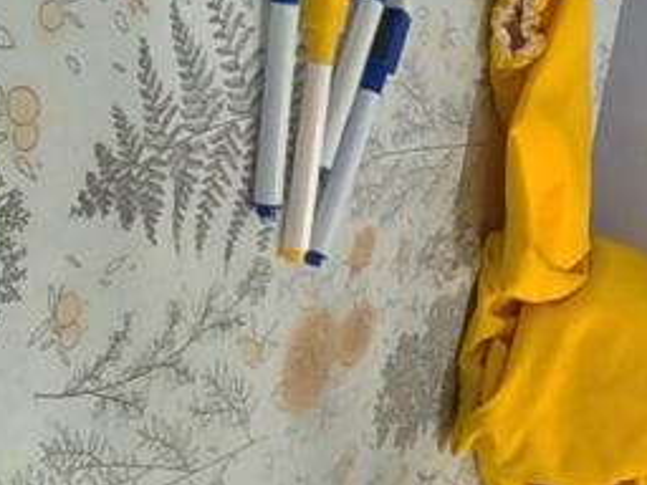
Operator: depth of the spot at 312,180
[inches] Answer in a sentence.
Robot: From the lens, the spot at 312,180 is about 15.9 in away.
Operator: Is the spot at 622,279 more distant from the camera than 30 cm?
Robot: Yes.
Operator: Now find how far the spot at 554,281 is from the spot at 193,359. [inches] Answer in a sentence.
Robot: The estimated distance from the spot at 554,281 to the spot at 193,359 is 11.3 in.
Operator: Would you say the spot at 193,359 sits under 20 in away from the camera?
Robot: Yes.
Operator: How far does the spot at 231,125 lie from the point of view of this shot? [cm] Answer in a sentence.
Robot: The z-distance from the camera to the spot at 231,125 is 36.7 cm.
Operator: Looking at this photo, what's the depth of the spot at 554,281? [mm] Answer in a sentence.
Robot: The spot at 554,281 sits 600 mm from the camera.
